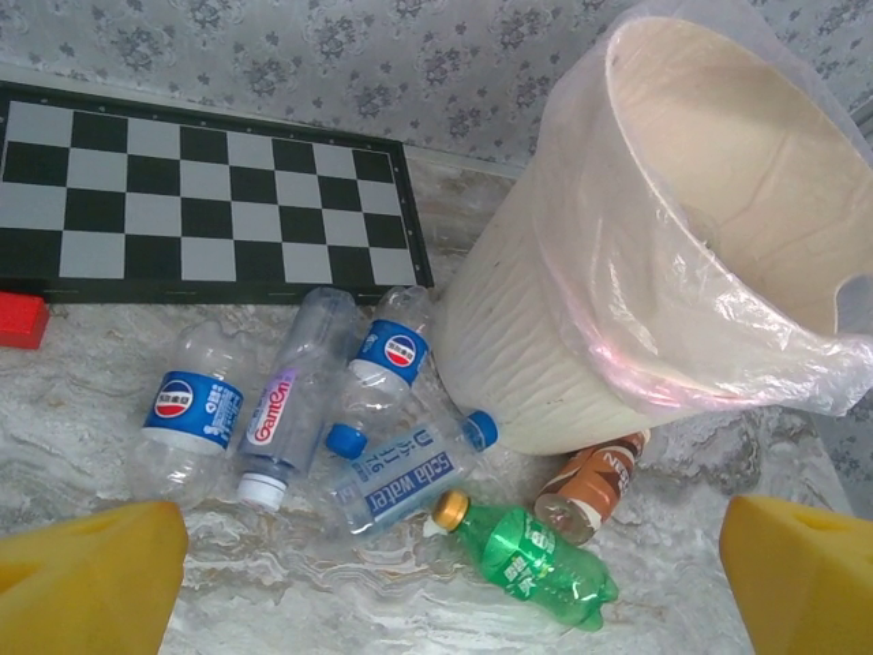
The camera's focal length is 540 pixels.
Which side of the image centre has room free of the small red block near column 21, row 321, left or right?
Right.
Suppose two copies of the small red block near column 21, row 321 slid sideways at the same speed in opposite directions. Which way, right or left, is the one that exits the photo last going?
Right.
